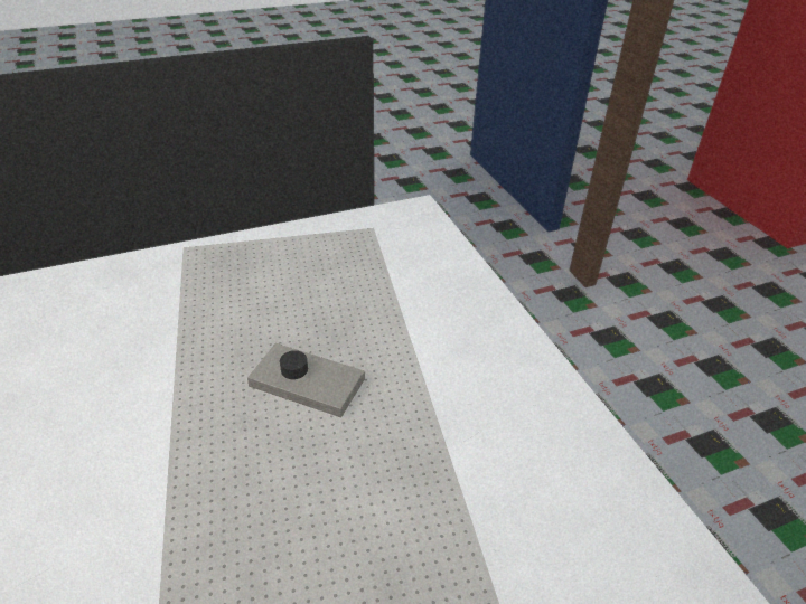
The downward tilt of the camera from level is 40 degrees.
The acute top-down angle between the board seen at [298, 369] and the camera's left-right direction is 22 degrees.
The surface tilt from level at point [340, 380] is 0 degrees.
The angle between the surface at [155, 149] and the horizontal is 90 degrees.
